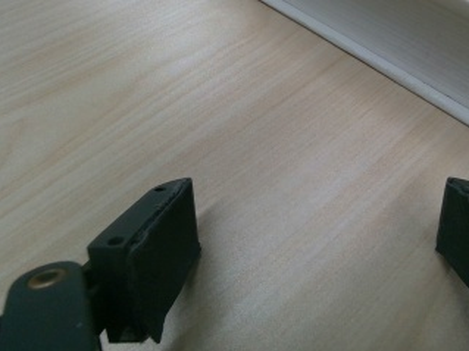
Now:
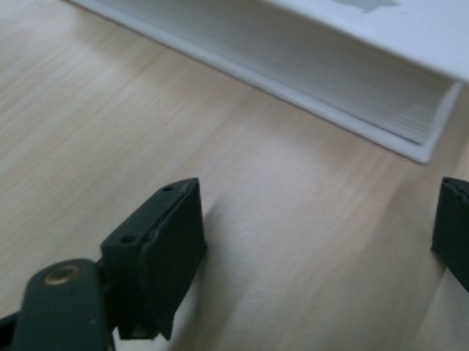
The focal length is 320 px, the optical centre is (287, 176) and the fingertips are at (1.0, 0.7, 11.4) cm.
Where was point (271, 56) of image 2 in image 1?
out of view
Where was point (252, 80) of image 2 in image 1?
[436, 100]
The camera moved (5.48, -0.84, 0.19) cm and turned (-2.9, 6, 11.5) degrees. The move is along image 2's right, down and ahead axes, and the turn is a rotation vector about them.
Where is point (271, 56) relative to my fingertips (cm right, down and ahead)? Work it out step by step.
Match in image 1: out of view, so can't triangulate
Estimated depth ≈ 12.5 cm
Right of the camera = (x - centre x) × depth / focal length = (271 - 287) × 12.5 / 320 = -0.6 cm
Down from the camera = (y - centre y) × depth / focal length = (56 - 176) × 12.5 / 320 = -4.7 cm
Offset = (right, down, depth) - fingertips = (-0.6, -4.7, 12.5) - (1.0, 0.7, 11.4) = (-1.6, -5.4, 1.1) cm
Between the fingers? no
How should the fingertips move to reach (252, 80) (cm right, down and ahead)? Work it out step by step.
Match in image 1: (436, 100)
Lens distortion: small
With the camera's turn undone = (436, 100) rotated by (2.9, -6, -11.5) degrees = (380, 62)
Shift in x = 380 - 252 = 128 px
Pixels from centre = 380 - 287 = 93 px
Depth = (focal length × move right - pixels from centre × move ahead) / shift = (320 × 5.48 - 93 × 0.19) / 128 = (1753.6 - 17.67) / 128 = 1735.93 / 128 = 13.6 cm
Right of the camera = (x - centre x) × depth / focal length = (252 - 287) × 13.6 / 320 = -1.5 cm
Down from the camera = (y - centre y) × depth / focal length = (80 - 176) × 13.6 / 320 = -4.1 cm
Offset = (right, down, depth) - fingertips = (-1.5, -4.1, 13.6) - (1.0, 0.7, 11.4) = (-2.5, -4.8, 2.2) cm
Between the fingers? no
